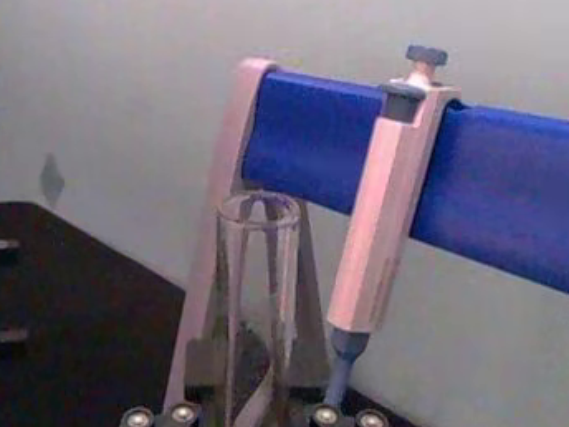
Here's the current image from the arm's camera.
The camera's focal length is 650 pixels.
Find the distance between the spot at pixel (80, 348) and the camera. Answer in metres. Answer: 0.571 metres.
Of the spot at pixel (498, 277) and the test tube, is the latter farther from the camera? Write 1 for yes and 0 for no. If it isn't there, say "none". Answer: 0
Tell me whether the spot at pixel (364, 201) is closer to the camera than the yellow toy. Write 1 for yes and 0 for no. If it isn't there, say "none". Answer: none
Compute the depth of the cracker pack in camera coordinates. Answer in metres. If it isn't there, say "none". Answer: none
